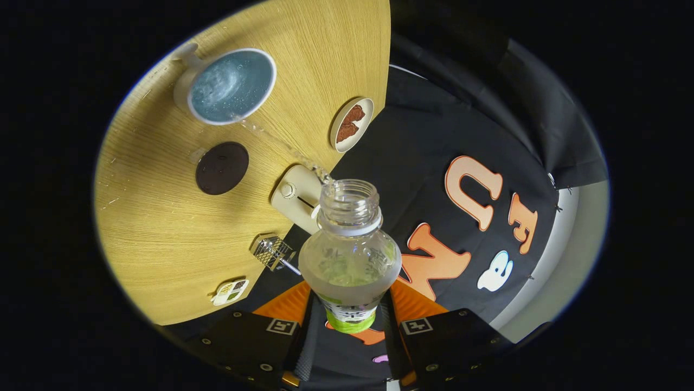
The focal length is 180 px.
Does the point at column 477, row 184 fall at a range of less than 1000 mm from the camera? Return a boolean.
true
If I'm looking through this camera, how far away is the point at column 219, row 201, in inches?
9.9 in
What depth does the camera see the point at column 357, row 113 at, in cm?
47.2 cm
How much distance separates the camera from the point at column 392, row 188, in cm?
64.5 cm
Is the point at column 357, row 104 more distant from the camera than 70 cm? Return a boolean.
false
